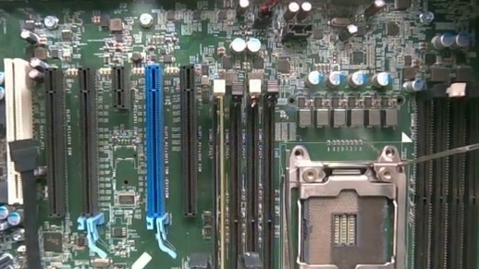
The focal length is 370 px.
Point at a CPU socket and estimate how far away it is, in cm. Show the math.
Position in the image: (351, 221)
Endpoints: (297, 228), (405, 226)
Apparent span = √((405 - 297)² + (228 - 226)²) = 108 px
True span ≈ 6.8 cm
Distance from the camera = focal length · true span / apparent span = 370 · 6.8 / 108 = 23.3 cm
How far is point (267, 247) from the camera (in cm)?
22.6
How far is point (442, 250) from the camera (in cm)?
22.4
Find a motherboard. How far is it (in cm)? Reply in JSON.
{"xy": [212, 130], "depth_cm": 22.5}
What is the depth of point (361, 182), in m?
0.220
